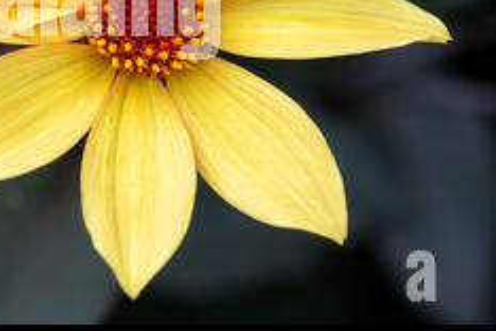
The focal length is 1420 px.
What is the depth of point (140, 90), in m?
0.237
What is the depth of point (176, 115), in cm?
23.1
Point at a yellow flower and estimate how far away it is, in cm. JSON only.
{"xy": [151, 68], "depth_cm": 23.6}
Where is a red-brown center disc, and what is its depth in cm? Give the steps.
Pixel: (147, 18)
Opposite edges: (87, 9), (204, 26)
Apparent size = sqrt((204 - 87)^2 + (26 - 9)^2) = 118 px
Physical size ≈ 2.0 cm
Distance from the camera = focal length * physical size / apparent size = 1420 * 2.0 / 118 = 24.1 cm
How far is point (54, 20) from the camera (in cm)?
22.6
